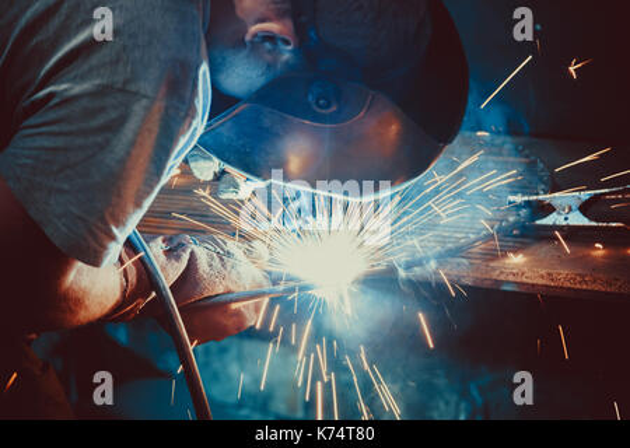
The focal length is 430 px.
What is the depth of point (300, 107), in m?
0.478
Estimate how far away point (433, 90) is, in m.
0.464
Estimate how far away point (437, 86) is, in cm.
46.2
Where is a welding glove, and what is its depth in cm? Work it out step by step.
Position in the image: (210, 280)
Opposite edges: (158, 237), (252, 324)
Size in pixels = √((252 - 158)² + (324 - 237)²) = 128 px
Actual size ≈ 16.3 cm
Depth = focal length · actual size / size in pixels = 430 · 16.3 / 128 = 54.8 cm
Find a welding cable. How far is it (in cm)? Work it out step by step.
Position in the image: (174, 326)
Opposite edges: (136, 230), (209, 419)
Size in pixels = √((209 - 136)² + (419 - 230)²) = 203 px
Actual size ≈ 21.1 cm
Depth = focal length · actual size / size in pixels = 430 · 21.1 / 203 = 44.7 cm
